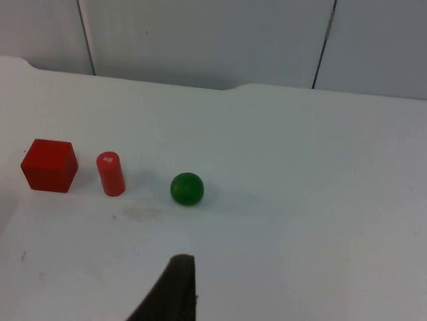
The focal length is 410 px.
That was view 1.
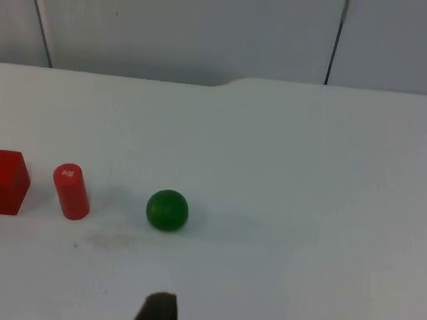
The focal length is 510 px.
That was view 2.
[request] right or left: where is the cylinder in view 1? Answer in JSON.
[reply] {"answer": "left"}
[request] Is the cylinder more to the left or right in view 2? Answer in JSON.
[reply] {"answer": "left"}
